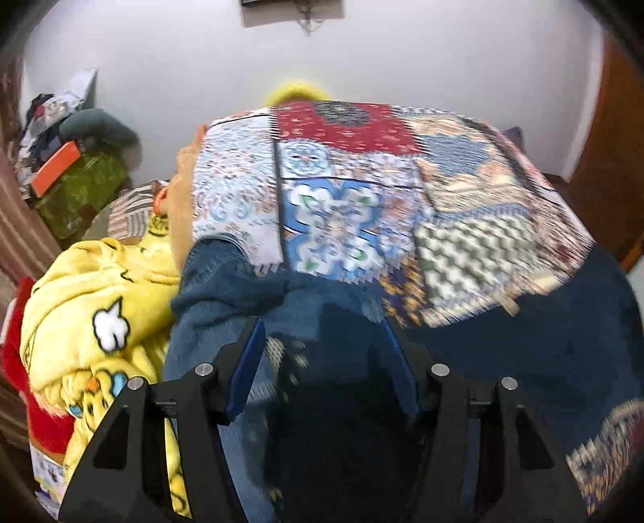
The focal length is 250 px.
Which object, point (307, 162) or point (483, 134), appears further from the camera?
point (483, 134)

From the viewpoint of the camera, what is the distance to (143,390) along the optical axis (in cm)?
5.6

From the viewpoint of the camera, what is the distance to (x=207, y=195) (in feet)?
0.793

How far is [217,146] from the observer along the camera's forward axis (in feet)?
0.905

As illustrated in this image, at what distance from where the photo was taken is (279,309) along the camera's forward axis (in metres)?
0.242

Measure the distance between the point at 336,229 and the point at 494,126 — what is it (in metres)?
1.406

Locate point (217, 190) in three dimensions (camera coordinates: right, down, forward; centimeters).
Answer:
(-11.3, -7.5, 24.4)

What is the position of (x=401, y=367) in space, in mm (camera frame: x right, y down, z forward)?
(29, 39, 81)

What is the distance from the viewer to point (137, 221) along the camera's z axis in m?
0.522

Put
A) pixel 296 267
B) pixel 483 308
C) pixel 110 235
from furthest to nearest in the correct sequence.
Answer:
pixel 110 235, pixel 296 267, pixel 483 308

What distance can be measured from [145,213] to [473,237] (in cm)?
70.6

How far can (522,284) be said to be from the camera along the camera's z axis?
200 millimetres

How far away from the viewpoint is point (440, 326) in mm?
210

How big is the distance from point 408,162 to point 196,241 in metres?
0.311

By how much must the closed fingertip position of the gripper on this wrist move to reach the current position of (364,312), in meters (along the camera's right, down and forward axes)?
(0.044, 0.019, 0.115)

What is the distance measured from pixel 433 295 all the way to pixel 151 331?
28.2cm

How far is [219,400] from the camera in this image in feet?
0.208

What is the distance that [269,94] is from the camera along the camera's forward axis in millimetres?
890

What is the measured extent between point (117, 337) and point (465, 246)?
0.357m

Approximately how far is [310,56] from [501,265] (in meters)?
1.039

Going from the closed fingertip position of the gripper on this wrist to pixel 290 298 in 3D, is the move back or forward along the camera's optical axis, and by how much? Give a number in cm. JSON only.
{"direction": "forward", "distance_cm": 12.3}

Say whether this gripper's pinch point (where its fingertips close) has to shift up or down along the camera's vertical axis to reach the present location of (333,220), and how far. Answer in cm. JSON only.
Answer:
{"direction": "up", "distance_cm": 8.0}

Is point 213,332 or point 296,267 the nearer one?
point 213,332

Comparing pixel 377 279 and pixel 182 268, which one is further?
pixel 377 279

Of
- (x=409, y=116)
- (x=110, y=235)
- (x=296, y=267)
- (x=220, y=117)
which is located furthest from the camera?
(x=220, y=117)

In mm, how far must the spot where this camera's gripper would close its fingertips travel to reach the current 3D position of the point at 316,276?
146

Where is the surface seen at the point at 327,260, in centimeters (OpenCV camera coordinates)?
(0.6, 0.1, 28.6)
